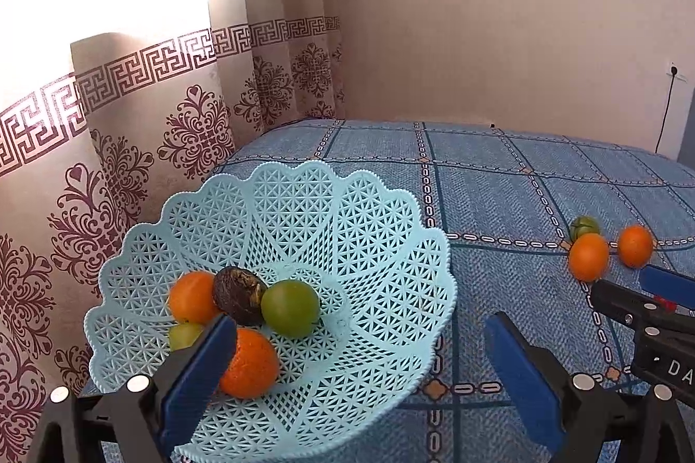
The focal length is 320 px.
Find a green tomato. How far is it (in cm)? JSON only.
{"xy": [290, 308], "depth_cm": 16.9}
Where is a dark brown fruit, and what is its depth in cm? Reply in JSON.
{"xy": [238, 290], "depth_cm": 17.7}
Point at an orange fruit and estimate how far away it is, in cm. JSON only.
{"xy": [253, 372], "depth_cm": 14.1}
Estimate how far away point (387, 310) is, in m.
0.185
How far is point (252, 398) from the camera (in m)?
0.144
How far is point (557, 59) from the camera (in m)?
0.921
